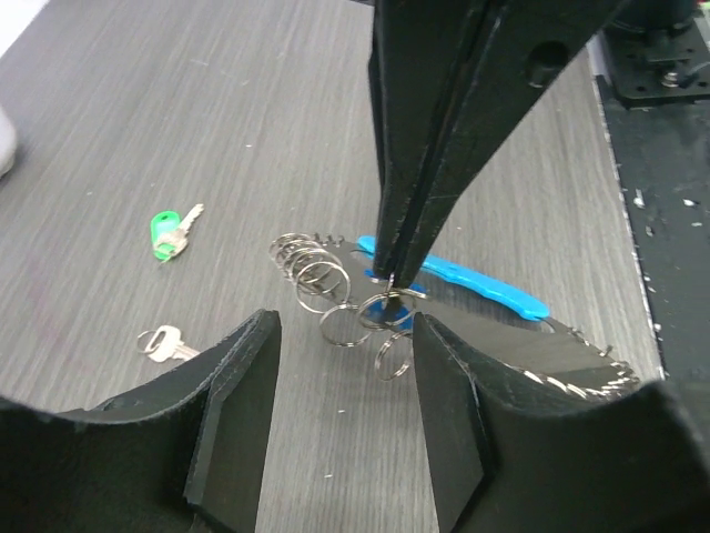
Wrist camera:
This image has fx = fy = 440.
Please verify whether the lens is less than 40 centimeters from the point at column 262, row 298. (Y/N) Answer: Y
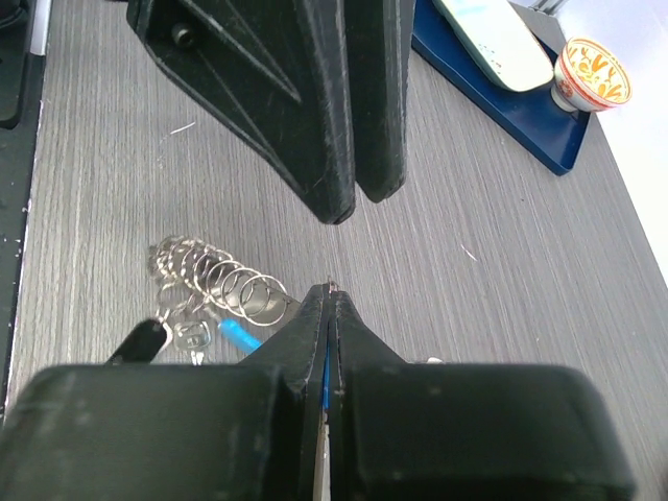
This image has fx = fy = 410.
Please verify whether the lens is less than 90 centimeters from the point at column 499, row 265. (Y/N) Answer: Y
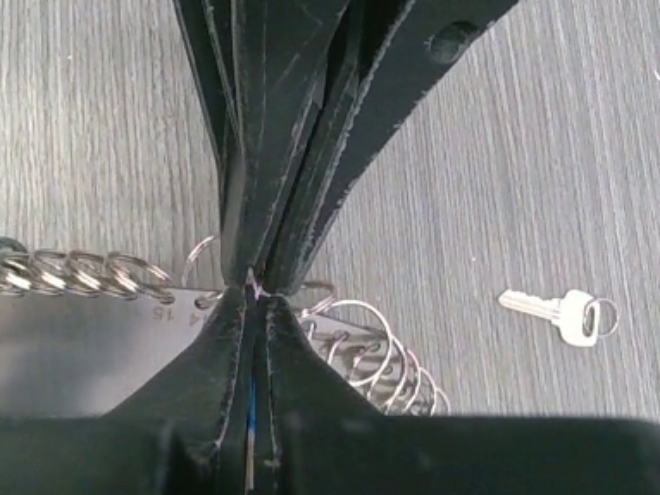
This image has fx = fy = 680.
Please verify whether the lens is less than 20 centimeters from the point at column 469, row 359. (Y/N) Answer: N
